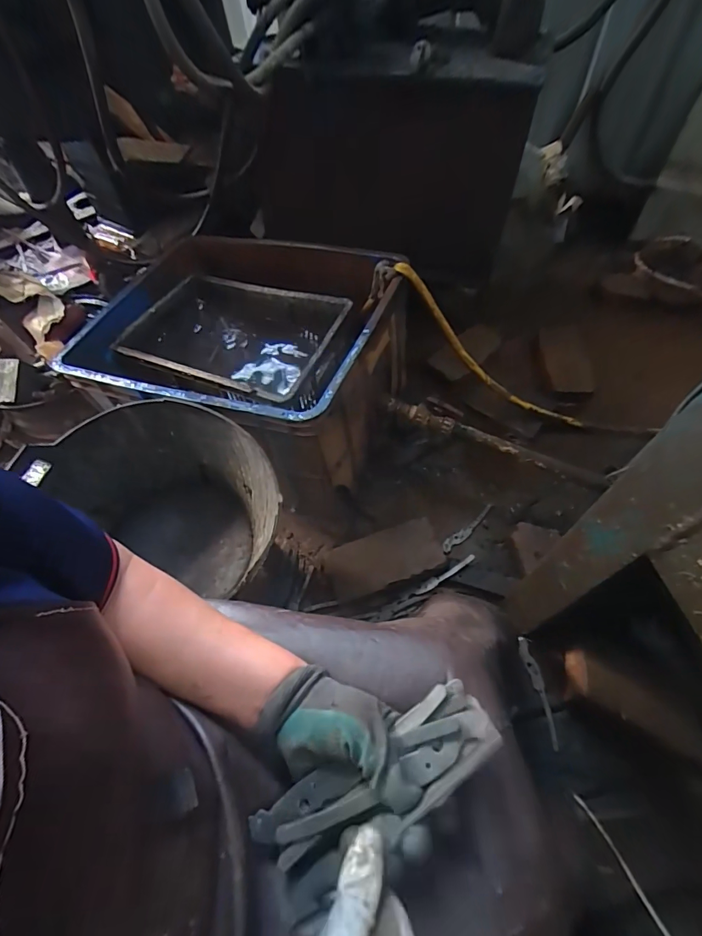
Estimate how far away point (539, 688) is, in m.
0.758
